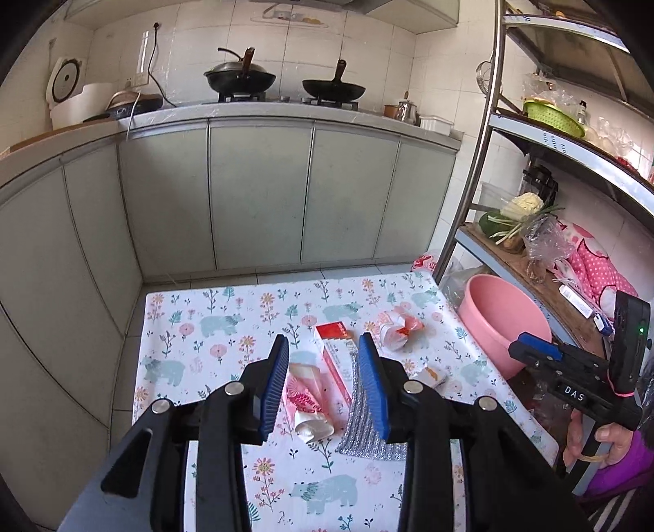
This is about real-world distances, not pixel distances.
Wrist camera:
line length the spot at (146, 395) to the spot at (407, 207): 127 centimetres
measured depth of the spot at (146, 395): 22 centimetres
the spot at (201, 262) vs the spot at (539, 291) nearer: The spot at (539, 291)
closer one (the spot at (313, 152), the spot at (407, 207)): The spot at (313, 152)
